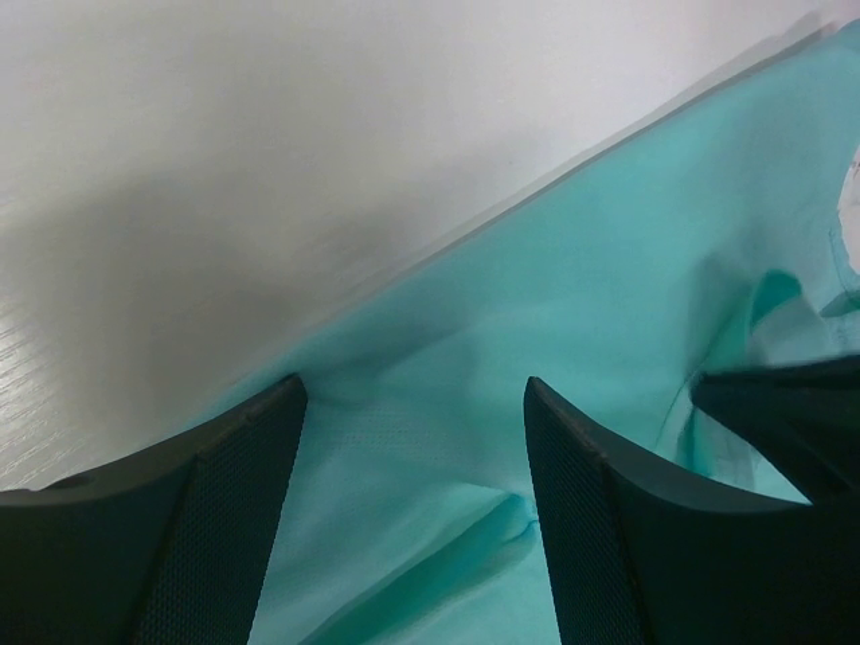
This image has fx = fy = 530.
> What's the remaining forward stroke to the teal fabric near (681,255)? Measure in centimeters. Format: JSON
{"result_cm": 8.9}
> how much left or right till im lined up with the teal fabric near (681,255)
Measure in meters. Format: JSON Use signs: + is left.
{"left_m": -0.116}
